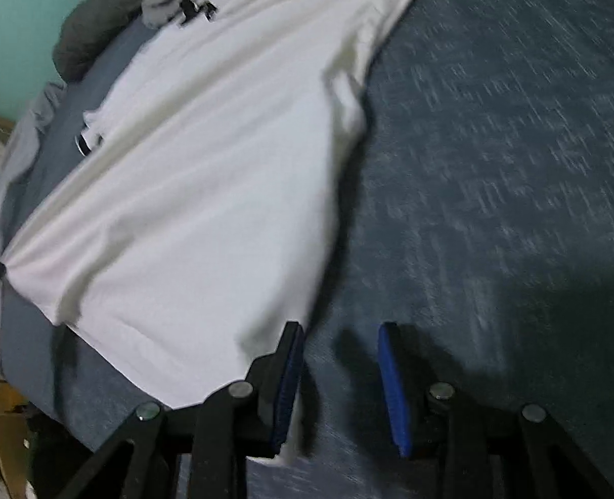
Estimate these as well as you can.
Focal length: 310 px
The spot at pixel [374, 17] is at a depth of 20 cm.
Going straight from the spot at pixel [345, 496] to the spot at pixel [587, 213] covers 17 cm.
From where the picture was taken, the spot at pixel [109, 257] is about 29 cm away.
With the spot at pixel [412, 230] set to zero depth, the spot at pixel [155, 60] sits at 27 cm.
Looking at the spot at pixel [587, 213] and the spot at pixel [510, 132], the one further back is the spot at pixel [510, 132].
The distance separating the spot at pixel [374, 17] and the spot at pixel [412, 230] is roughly 19 cm.
